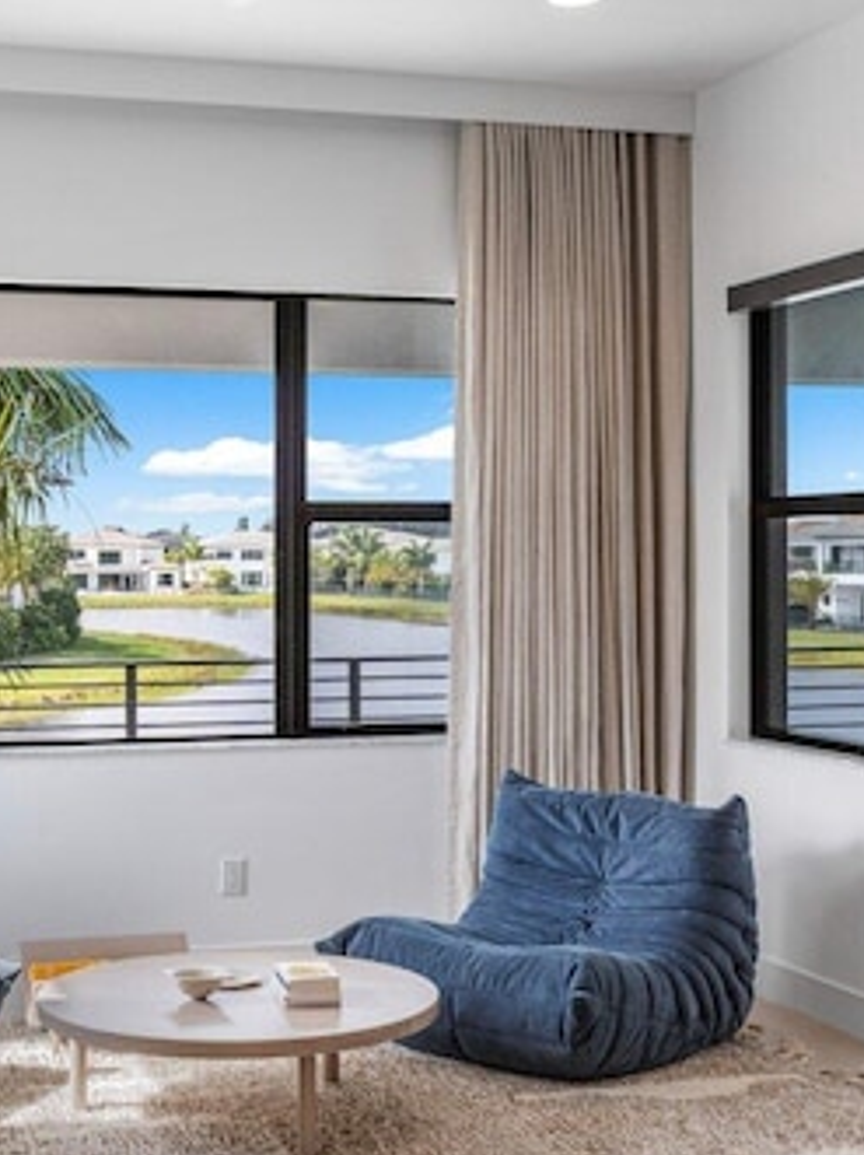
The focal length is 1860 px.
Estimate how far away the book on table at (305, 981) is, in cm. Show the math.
Edge pixels: (277, 980), (341, 980)
Physical size ≈ 14.5 cm
Apparent size = 341 − 277 = 64 px
Depth = focal length × physical size ÷ apparent size = 1860 × 14.5 ÷ 64 = 421.4 cm
